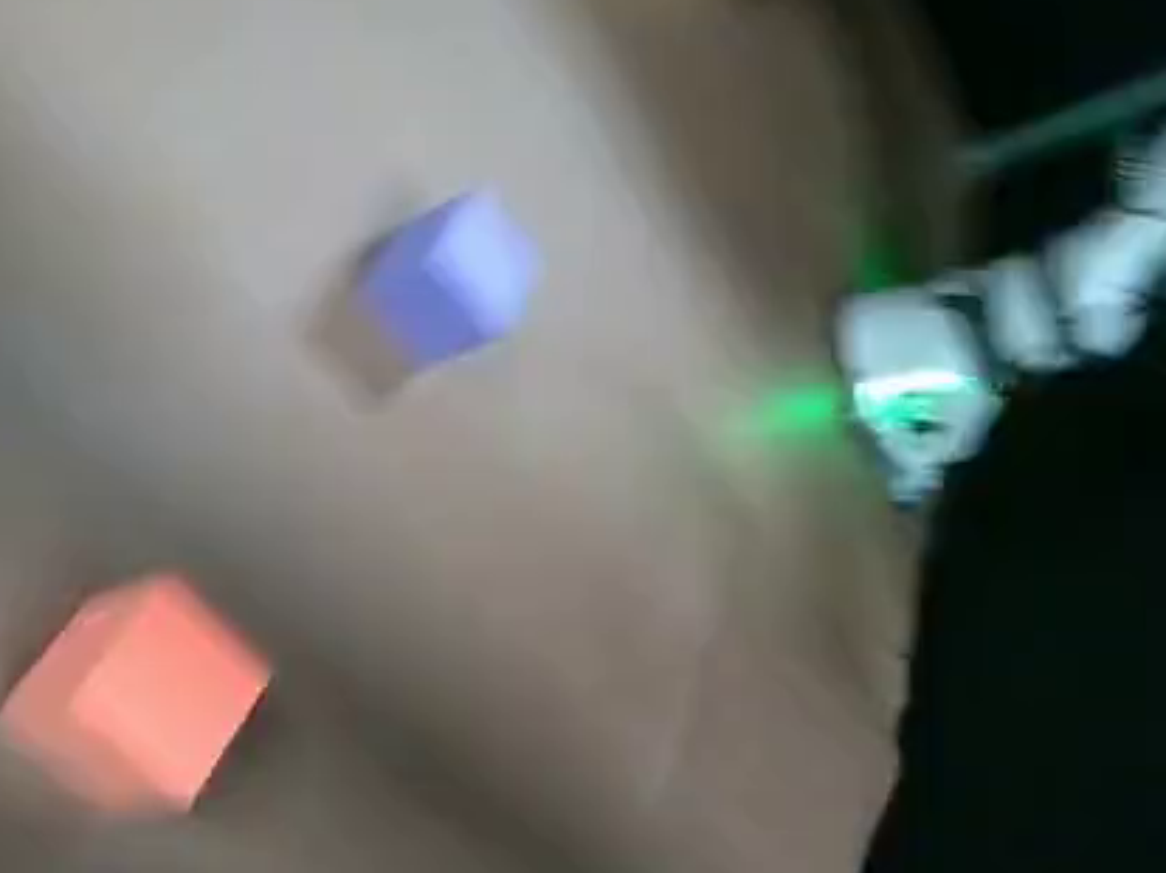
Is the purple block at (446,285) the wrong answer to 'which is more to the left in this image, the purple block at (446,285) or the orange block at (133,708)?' yes
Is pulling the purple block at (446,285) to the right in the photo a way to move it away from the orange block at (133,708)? yes
